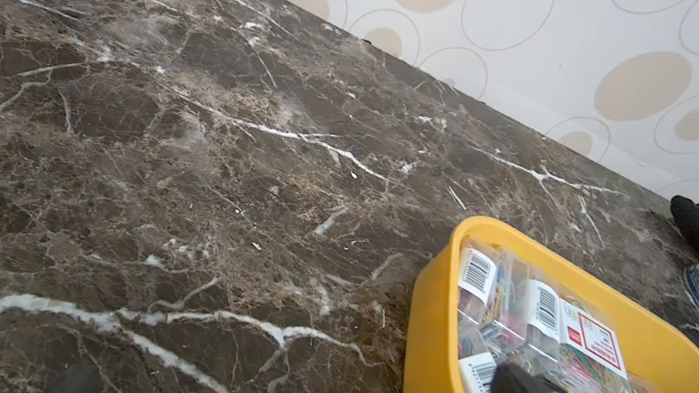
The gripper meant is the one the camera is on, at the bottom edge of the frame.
For the yellow plastic tray at (665,359), what's the left/right correction for the gripper in cm? Roughly is fine.
29 cm right, approximately.
Approach-axis distance from fingertips to the yellow plastic tray at (665,359), please. Give it in cm. Roughly is fine.
15 cm.
